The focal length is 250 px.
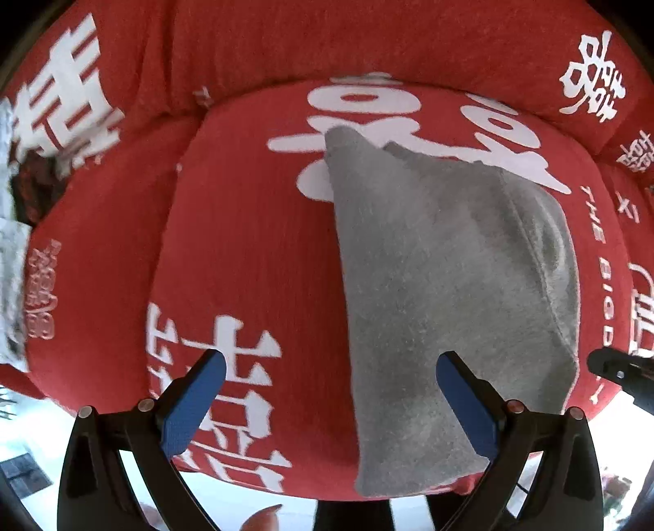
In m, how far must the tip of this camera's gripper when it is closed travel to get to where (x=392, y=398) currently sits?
0.053

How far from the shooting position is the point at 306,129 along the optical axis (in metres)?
0.238

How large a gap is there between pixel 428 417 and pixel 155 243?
31.7cm

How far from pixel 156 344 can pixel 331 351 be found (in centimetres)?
18.4

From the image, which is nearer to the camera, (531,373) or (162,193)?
(531,373)

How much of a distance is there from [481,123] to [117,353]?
532 mm

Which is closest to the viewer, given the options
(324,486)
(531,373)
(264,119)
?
(531,373)

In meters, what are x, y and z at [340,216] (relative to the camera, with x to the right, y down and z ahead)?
(0.008, -0.039, 0.160)

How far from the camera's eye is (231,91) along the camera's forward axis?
0.852 ft

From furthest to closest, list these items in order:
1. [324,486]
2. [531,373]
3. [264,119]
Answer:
[264,119] > [324,486] > [531,373]

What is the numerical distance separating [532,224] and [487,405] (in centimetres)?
16.1

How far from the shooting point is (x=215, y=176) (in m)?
0.238

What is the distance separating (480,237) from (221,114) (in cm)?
33.9

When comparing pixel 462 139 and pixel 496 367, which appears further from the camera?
pixel 462 139

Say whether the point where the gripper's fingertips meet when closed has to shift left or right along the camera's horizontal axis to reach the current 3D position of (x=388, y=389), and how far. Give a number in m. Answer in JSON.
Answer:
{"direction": "right", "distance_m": 0.035}

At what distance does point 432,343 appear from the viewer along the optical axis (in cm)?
13.6

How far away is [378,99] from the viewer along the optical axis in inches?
9.72

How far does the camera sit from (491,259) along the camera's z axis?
0.147 m

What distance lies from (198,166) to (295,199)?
14.3 centimetres

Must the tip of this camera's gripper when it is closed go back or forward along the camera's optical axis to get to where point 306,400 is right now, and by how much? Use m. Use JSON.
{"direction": "forward", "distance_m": 0.053}

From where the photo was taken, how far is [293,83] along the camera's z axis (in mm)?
261

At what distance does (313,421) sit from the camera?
18.2 centimetres

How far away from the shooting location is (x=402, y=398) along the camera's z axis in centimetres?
13.3

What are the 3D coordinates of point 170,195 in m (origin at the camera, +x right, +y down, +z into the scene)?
(-0.199, -0.103, 0.260)

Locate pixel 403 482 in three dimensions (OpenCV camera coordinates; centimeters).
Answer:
(5.4, 14.9, 13.3)

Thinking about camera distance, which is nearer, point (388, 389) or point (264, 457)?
point (388, 389)

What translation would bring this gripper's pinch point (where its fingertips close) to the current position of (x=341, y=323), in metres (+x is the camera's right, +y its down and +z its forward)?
(0.010, 0.000, 0.059)
